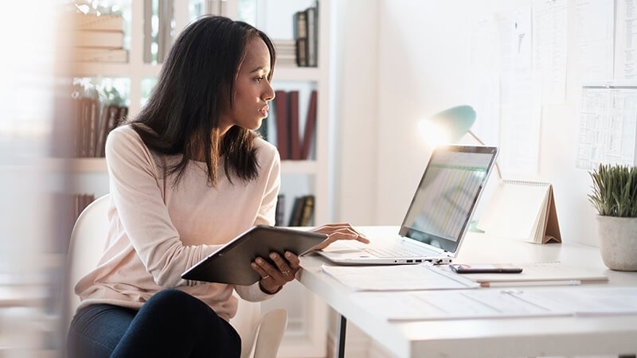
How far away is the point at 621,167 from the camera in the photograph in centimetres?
150

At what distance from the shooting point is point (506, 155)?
7.25 ft

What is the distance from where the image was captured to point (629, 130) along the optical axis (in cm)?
171

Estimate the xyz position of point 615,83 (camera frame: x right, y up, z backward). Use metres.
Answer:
(0.64, 0.21, -1.74)

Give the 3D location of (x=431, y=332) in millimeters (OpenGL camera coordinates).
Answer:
(135, -185, -973)

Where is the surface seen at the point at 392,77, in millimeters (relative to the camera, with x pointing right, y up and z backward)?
(292, 398, -3182)

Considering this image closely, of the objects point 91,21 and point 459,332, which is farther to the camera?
point 91,21

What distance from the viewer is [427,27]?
2.85m

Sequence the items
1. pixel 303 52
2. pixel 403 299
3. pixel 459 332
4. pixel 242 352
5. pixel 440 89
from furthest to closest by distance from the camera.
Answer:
pixel 303 52 → pixel 440 89 → pixel 242 352 → pixel 403 299 → pixel 459 332

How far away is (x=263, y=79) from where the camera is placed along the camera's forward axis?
6.34 ft

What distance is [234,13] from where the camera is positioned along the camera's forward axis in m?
3.14

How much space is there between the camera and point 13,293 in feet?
5.64

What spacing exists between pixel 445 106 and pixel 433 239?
1.04 metres

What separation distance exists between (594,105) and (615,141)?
4.2 inches

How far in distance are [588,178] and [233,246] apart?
874 millimetres

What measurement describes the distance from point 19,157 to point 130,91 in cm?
136

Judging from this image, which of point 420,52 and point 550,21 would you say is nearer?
point 550,21

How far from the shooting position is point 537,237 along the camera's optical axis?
5.97 feet

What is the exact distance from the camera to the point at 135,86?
10.1ft

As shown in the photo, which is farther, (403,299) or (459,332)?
(403,299)

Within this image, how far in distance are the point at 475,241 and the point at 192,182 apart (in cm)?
67

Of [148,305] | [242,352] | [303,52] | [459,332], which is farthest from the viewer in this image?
[303,52]

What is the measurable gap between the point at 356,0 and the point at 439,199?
5.53ft
